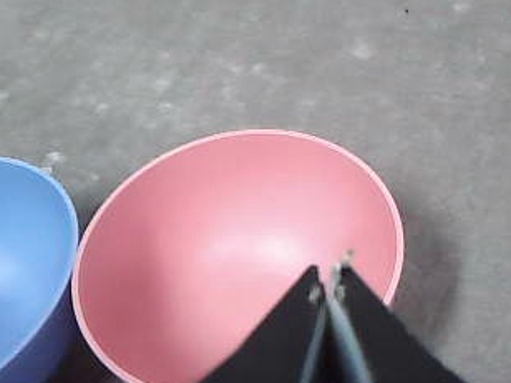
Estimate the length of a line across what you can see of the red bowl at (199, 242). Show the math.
Physical size ≈ 14.6 cm
Edge pixels: (77, 318), (380, 181)
Size in the image = √((380 - 77)² + (318 - 181)²) = 333 px
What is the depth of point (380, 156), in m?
0.461
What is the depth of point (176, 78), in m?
0.526
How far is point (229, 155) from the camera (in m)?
0.390
